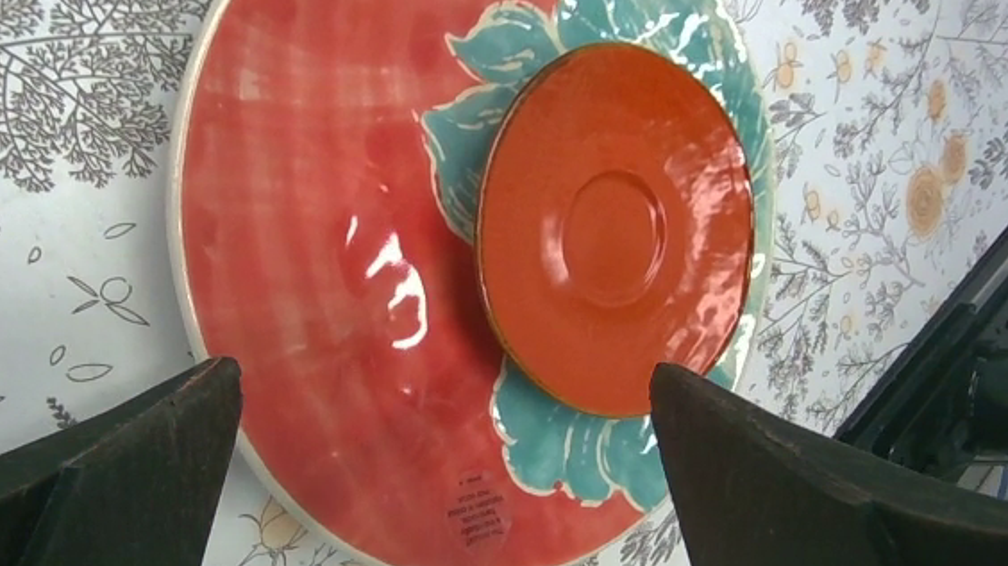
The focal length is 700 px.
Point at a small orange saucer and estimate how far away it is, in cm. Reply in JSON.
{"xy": [617, 218], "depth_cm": 22.8}
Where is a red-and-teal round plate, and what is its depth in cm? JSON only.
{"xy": [386, 16], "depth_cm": 18.9}
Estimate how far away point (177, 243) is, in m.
0.152
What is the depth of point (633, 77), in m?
0.218
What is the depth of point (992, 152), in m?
0.423
